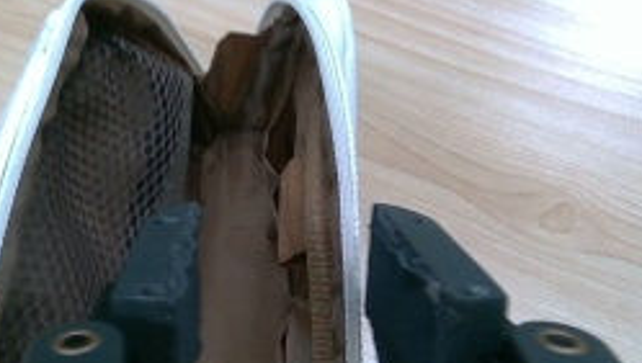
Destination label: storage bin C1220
what depth is the pencil case at column 78, row 137 at
Answer in cm. A rough figure will do. Leave out the unit.
Answer: 16
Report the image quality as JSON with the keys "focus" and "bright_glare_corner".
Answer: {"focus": "slightly blurry", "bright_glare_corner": "top right"}
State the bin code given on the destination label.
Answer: C1220
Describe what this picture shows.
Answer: A gripper's two dark fingers are positioned at an open zippered case with a brown lining and a mesh pocket, resting on a light wood-grain surface.
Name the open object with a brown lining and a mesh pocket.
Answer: An open zippered pencil case
